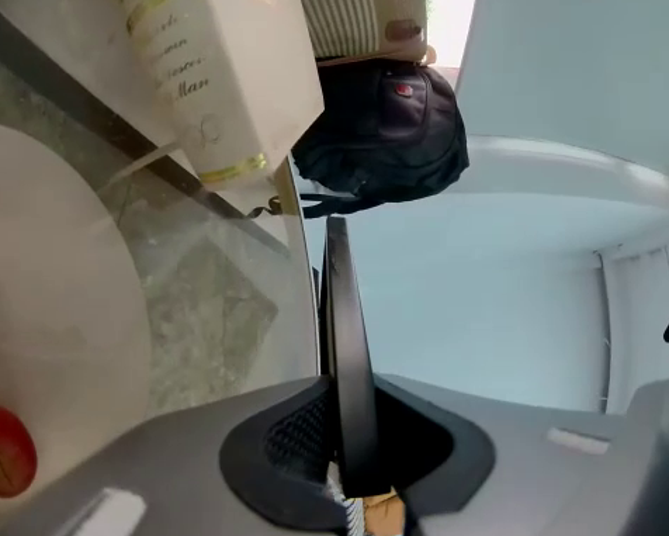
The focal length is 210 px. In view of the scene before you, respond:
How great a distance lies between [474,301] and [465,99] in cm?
137.4

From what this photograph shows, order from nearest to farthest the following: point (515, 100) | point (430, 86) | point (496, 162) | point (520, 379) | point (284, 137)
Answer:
point (284, 137), point (430, 86), point (515, 100), point (496, 162), point (520, 379)

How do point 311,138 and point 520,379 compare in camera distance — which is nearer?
point 311,138

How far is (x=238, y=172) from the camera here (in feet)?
0.313

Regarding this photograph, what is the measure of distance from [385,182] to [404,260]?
1.123 m

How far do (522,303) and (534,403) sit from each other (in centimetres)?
85.6

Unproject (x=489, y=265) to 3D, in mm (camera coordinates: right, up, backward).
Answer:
(1190, 26, -1385)

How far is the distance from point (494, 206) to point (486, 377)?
137.3 cm

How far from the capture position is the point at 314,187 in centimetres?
52.0

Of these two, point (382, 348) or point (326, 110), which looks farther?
point (382, 348)

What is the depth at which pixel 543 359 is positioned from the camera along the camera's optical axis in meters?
1.143

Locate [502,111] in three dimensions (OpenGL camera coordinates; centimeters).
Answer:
(48.5, 47.3, -43.3)

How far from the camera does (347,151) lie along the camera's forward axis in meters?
0.338

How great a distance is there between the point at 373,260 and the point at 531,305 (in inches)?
52.49

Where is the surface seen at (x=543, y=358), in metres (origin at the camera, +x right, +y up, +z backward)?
(1.641, -0.721, -1.146)

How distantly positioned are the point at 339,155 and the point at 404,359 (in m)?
1.477

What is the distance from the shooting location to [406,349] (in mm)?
1438

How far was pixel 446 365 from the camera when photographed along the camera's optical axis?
134.9 centimetres

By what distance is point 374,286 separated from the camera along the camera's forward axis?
1.564 meters

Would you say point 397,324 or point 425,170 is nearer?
point 425,170

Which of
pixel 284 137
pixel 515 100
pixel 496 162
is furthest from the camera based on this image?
pixel 496 162

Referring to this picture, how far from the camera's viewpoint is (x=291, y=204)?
0.805ft

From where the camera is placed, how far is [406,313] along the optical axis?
147.9 cm
